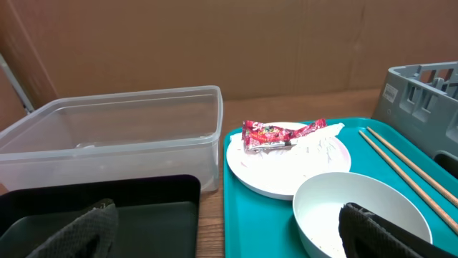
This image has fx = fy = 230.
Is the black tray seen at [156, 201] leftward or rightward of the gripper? Left
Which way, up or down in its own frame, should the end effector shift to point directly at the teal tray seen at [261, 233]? Down
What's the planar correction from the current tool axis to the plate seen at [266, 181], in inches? Right 2.0 inches, down 5.1 inches
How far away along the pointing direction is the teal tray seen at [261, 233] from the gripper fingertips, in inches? 4.6 inches
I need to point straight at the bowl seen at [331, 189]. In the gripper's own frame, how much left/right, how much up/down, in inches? Right 4.8 inches, down 4.5 inches
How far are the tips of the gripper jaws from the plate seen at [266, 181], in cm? 23.0 centimetres
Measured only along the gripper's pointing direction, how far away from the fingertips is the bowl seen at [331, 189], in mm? 146 millimetres
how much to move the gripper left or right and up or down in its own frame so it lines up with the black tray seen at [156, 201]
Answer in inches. Left 3.9 inches, down 6.0 inches
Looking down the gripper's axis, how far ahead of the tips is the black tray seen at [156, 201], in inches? 6.6 inches
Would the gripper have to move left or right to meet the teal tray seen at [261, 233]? Right
